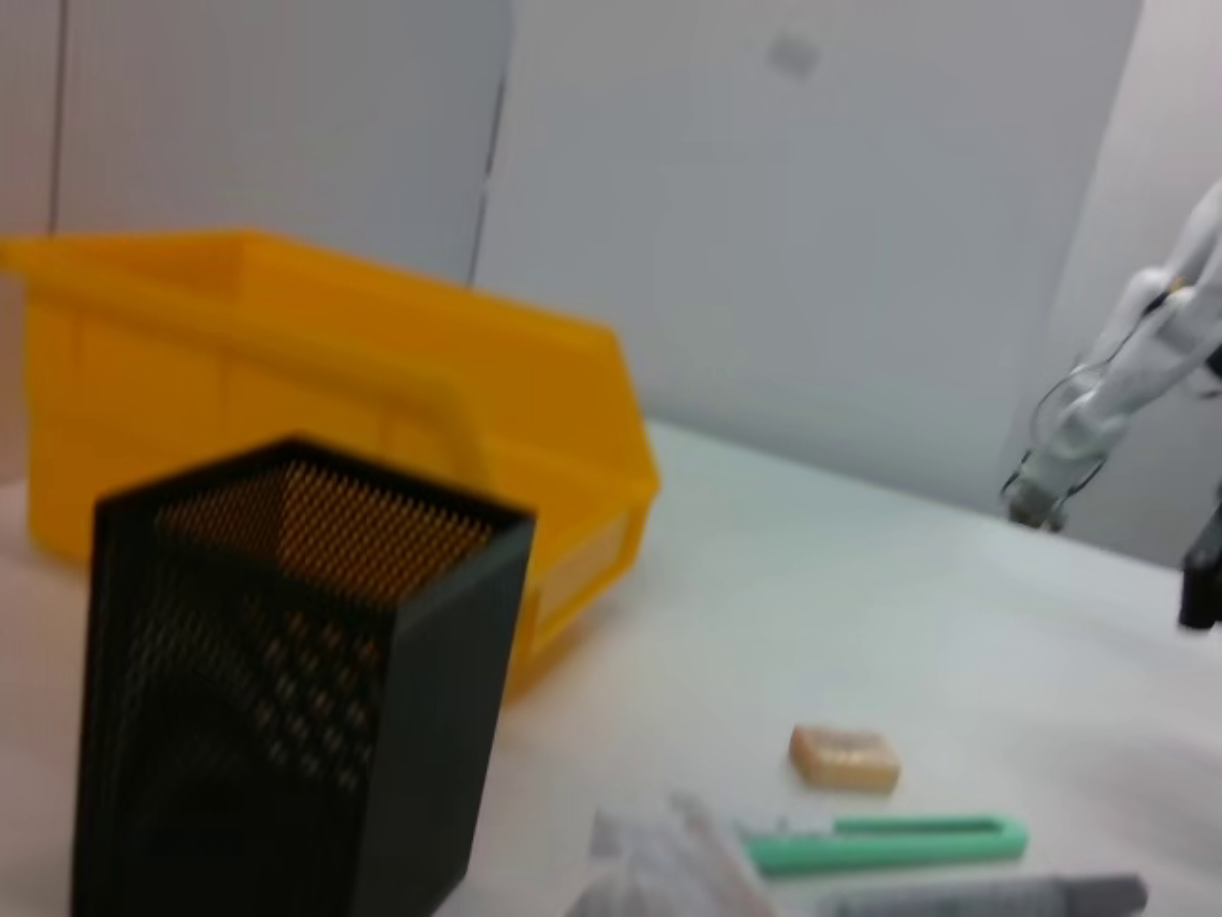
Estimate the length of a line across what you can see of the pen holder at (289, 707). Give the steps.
Real size ≈ 9.7 cm
Opposite edges: (87, 672), (501, 697)
Size in pixels = √((501 − 87)² + (697 − 672)²) = 415 px
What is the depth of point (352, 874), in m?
0.245
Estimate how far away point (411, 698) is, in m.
0.246
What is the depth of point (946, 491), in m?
0.810
